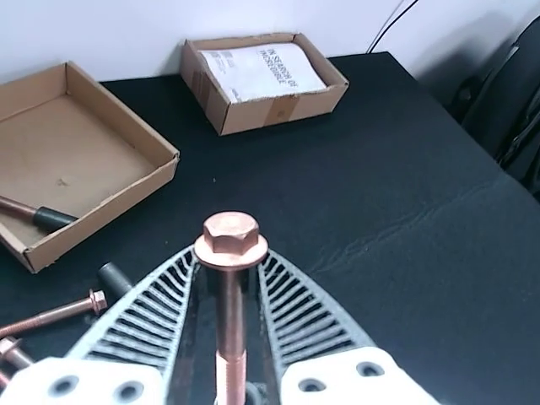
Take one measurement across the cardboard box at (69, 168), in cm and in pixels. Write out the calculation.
Real size ≈ 15.8 cm
Edge pixels: (9, 81), (108, 223)
Size in the image = sqrt((108 - 9)^2 + (223 - 81)^2) = 173 px
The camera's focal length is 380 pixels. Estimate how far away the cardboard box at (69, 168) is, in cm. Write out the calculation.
Distance from the camera = focal length * real size / size in the image = 380 * 15.8 / 173 = 34.7 cm
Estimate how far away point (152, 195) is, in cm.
37.2
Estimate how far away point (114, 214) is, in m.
0.331
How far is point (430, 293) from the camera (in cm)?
41.6
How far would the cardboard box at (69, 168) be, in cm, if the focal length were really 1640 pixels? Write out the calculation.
Distance from the camera = focal length * real size / size in the image = 1640 * 15.8 / 173 = 149.8 cm
